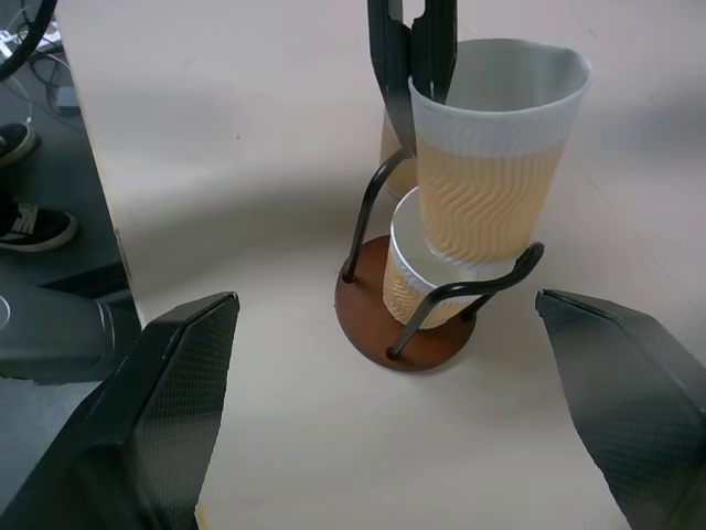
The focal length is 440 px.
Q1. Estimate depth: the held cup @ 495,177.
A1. The held cup @ 495,177 is at a depth of 6.6 inches.

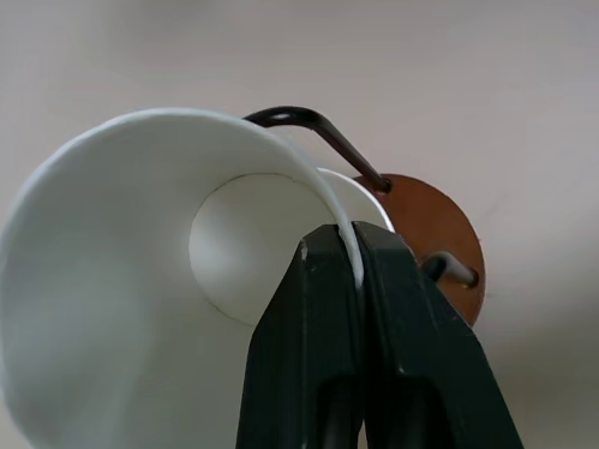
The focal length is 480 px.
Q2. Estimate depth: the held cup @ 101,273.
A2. The held cup @ 101,273 is at a depth of 4.3 inches.

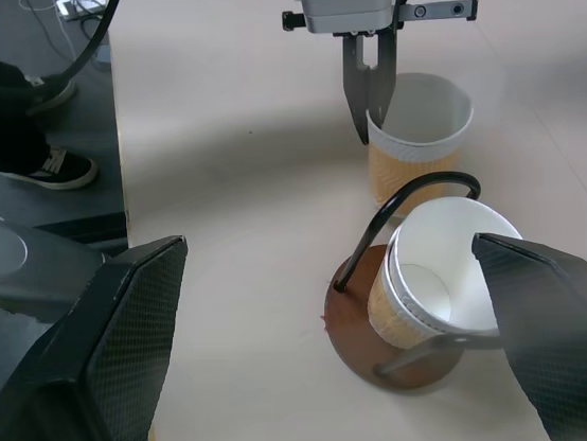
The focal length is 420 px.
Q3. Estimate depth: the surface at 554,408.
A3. The surface at 554,408 is at a depth of 2.9 inches.

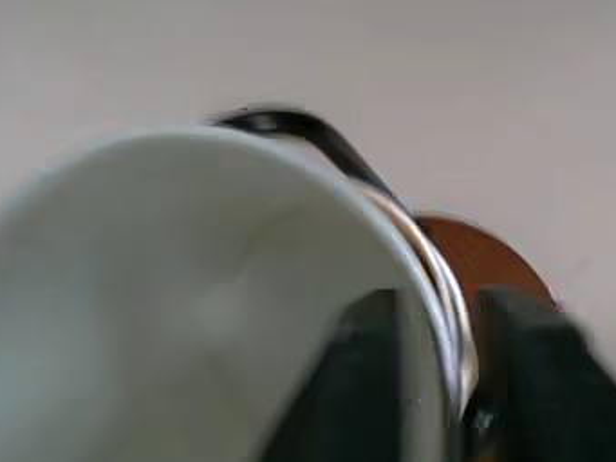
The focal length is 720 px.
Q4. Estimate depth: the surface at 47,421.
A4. The surface at 47,421 is at a depth of 4.7 inches.

